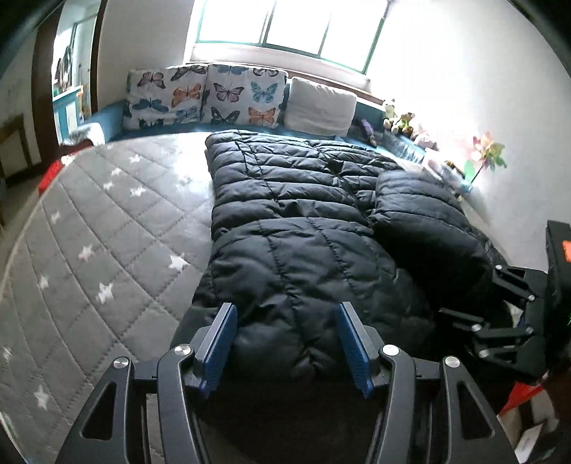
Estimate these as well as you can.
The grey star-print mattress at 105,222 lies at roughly 233 mm from the camera.
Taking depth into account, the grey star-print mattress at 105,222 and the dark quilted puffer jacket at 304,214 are 272 mm apart.
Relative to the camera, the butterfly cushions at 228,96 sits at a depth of 1420 mm.
